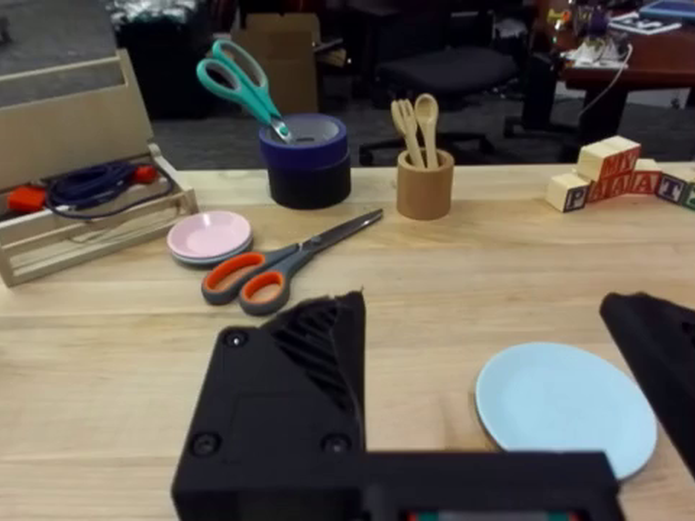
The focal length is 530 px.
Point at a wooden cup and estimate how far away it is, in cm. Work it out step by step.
Position in the image: (424, 185)
Edge pixels: (397, 184), (451, 184)
Apparent size = 451 - 397 = 54 px
Actual size ≈ 5.5 cm
Depth = focal length · actual size / apparent size = 530 · 5.5 / 54 = 54.0 cm
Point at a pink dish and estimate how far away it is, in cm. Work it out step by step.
Position in the image: (210, 233)
Edge pixels: (168, 234), (249, 234)
Apparent size = 249 - 168 = 81 px
Actual size ≈ 7.8 cm
Depth = focal length · actual size / apparent size = 530 · 7.8 / 81 = 51.0 cm
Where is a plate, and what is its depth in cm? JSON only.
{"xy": [561, 404], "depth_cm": 36.1}
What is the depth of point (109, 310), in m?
0.45
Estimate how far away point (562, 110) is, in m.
3.04
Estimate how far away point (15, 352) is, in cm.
41.1
